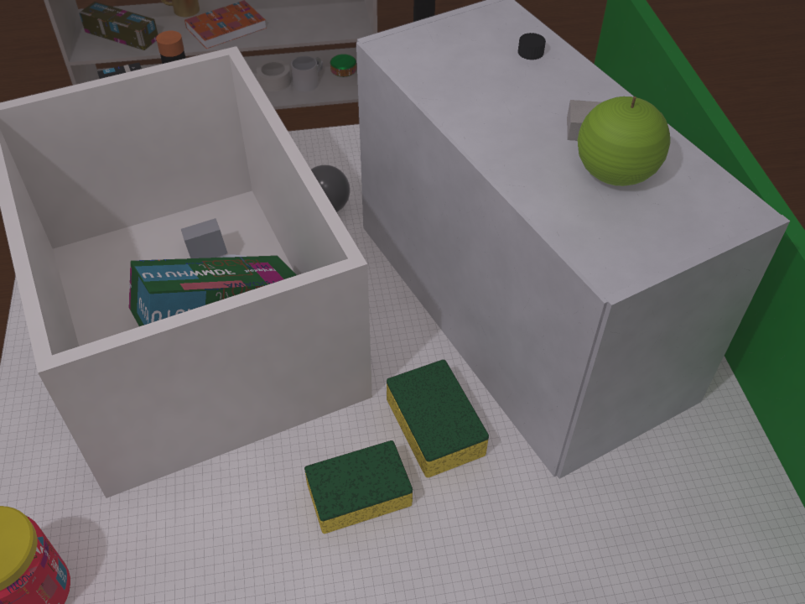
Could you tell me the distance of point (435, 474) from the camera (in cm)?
88.6

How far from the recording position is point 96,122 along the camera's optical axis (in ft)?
3.272

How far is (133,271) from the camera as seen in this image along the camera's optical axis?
2.997ft

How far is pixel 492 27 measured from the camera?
941 millimetres

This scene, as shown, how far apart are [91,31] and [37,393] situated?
6.033ft

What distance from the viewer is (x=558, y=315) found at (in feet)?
2.457

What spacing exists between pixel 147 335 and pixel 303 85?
6.718 feet

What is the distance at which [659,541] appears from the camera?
84.3 cm

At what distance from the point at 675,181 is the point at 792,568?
39.8cm

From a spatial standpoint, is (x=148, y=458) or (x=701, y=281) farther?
(x=148, y=458)

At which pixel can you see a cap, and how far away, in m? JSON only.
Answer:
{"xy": [532, 46], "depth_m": 0.889}

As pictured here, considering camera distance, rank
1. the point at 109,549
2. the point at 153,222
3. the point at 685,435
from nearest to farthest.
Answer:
the point at 109,549
the point at 685,435
the point at 153,222

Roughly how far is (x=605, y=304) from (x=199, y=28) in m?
2.095

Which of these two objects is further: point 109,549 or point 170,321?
point 109,549

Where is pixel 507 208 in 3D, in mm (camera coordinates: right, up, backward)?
(95, 84, -758)

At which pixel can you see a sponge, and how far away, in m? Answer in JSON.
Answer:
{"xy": [358, 486], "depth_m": 0.842}

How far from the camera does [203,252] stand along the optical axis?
3.439ft

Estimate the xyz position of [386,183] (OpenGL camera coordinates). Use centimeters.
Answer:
(-1.9, 14.1, -99.8)

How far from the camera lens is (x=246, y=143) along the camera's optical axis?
3.605 ft
